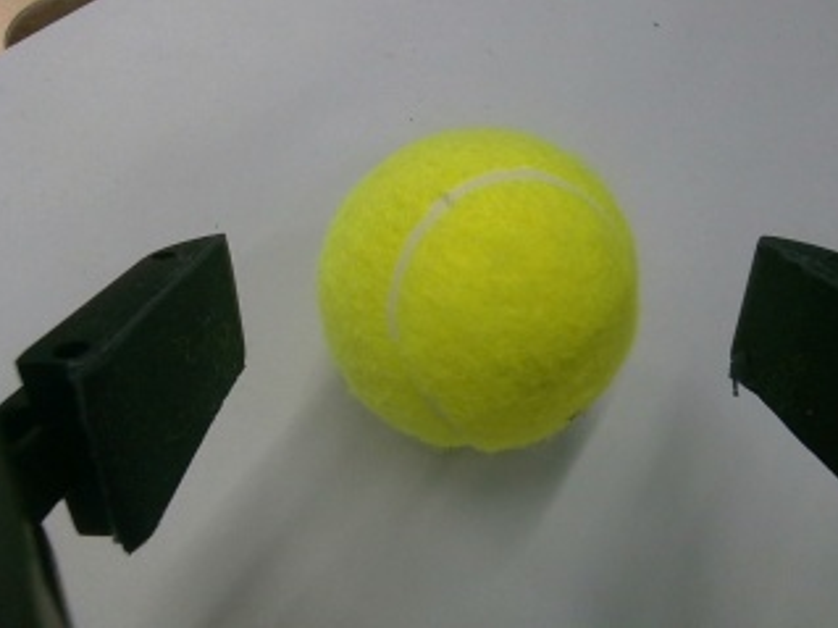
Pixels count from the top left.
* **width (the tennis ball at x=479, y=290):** 59 millimetres
